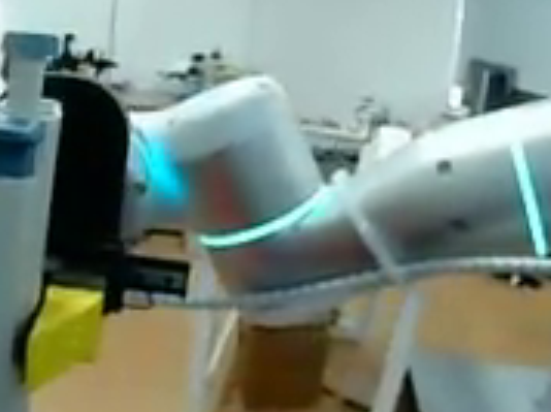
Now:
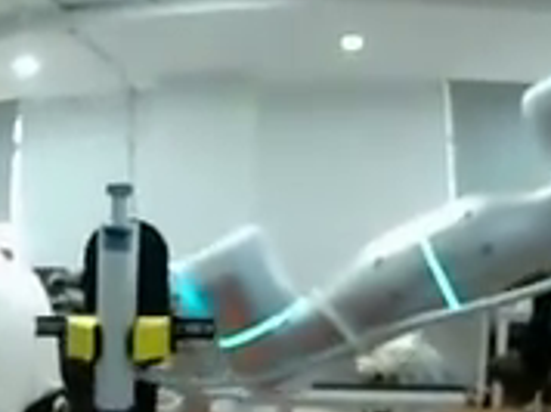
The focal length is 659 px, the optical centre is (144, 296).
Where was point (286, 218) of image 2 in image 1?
[283, 27]
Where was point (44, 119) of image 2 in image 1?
out of view
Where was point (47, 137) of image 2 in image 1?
out of view
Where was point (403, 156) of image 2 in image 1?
out of view
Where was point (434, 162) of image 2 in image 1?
out of view
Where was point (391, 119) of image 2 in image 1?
out of view
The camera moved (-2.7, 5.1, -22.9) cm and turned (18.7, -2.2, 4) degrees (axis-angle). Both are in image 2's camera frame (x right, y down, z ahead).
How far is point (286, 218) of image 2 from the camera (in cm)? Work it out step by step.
In image 1: (283, 27)
Lens distortion: too large to triangulate
Estimated depth ≈ 510.3 cm
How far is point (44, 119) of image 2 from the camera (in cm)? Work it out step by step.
In image 1: out of view, so can't triangulate
Estimated depth ≈ 564.8 cm
